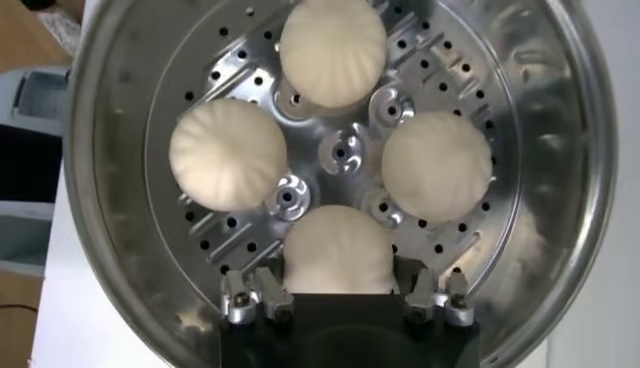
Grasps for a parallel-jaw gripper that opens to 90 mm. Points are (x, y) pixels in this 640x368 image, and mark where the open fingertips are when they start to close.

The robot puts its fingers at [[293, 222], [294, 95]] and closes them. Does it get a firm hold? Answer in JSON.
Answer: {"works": false, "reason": "slips"}

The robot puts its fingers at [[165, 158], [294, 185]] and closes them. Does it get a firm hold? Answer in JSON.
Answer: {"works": true}

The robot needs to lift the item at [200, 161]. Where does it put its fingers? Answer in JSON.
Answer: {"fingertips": [[203, 216], [262, 96]]}

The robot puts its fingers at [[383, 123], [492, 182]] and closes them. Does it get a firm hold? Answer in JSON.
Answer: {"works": true}

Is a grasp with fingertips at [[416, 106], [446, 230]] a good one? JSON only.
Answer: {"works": true}

